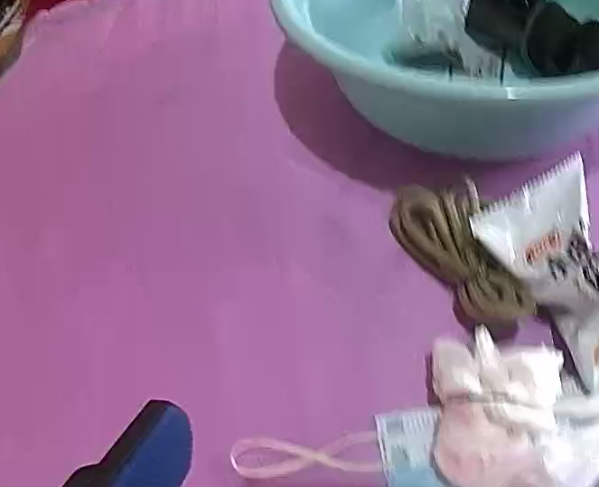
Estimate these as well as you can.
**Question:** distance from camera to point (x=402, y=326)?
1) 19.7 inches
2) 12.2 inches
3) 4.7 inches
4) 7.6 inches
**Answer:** 2

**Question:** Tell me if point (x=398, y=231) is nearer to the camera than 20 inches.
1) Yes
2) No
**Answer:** 1

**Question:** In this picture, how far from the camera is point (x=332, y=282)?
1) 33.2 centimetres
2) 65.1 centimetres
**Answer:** 1

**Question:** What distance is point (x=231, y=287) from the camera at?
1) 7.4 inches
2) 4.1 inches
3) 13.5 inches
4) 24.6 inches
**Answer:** 3

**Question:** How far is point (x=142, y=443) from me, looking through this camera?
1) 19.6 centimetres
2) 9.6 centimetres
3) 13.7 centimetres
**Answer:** 2

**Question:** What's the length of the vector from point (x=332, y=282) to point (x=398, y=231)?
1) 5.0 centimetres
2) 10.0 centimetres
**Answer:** 1

